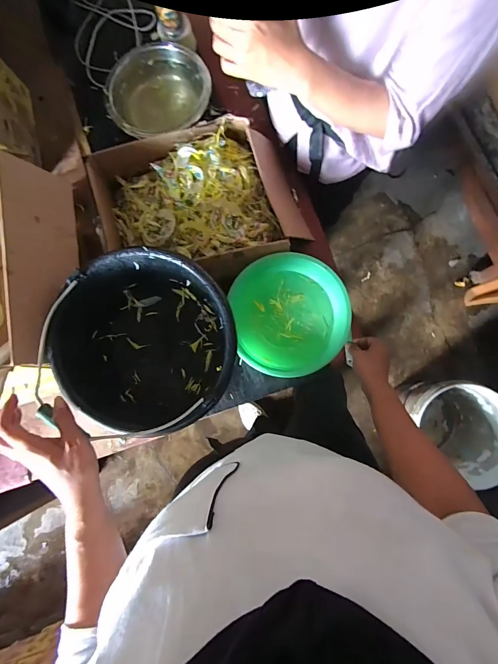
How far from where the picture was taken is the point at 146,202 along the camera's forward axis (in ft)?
2.125

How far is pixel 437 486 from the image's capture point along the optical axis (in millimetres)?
399

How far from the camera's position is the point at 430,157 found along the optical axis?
1.360 meters

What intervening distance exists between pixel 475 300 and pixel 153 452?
1424mm

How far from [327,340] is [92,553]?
0.492 meters

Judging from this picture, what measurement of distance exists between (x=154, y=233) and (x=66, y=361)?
294 millimetres

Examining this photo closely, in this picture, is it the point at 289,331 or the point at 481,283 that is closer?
the point at 289,331

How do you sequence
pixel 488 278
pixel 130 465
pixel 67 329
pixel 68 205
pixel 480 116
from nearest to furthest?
pixel 67 329
pixel 68 205
pixel 480 116
pixel 488 278
pixel 130 465

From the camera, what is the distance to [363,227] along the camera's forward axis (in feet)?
4.499

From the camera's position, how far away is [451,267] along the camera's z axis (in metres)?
1.334

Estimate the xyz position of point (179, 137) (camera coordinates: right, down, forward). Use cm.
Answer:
(-13.5, -37.9, 62.7)

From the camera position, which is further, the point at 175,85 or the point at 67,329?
the point at 175,85

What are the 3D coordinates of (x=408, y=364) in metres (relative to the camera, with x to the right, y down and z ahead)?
(0.642, 0.132, 1.298)

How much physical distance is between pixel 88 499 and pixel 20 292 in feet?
0.989

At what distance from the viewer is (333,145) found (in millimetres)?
607

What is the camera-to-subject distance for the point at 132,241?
664 millimetres

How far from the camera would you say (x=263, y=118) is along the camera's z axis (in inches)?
28.48

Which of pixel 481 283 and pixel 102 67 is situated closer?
pixel 102 67

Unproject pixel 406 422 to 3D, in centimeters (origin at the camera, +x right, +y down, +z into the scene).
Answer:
(22.8, 13.1, 46.7)

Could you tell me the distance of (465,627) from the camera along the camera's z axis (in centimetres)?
17.1

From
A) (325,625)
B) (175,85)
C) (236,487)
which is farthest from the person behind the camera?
(175,85)

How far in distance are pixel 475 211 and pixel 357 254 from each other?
1.436 ft

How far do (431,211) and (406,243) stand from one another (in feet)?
0.640
